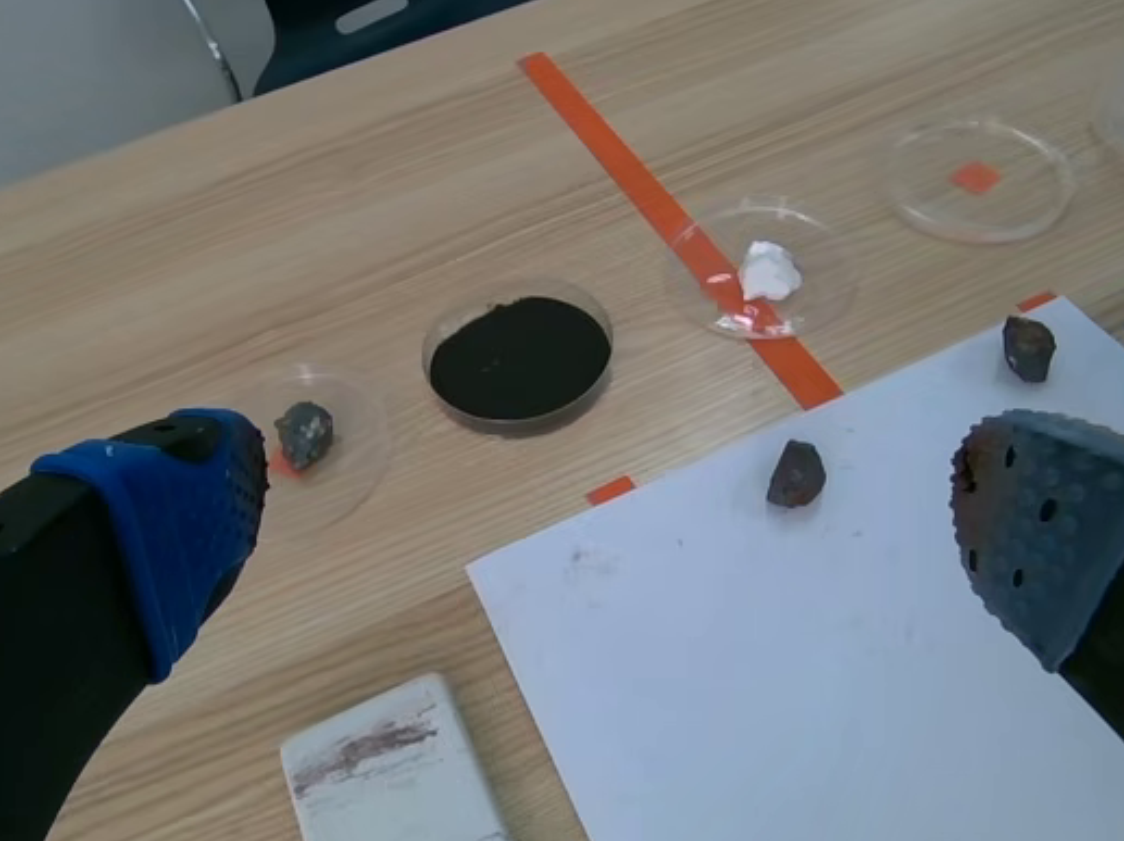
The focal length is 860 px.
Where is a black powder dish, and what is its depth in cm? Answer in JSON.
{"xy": [522, 368], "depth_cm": 39.9}
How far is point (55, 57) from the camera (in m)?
1.13
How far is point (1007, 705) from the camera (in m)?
0.29
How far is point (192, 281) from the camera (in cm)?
46.8
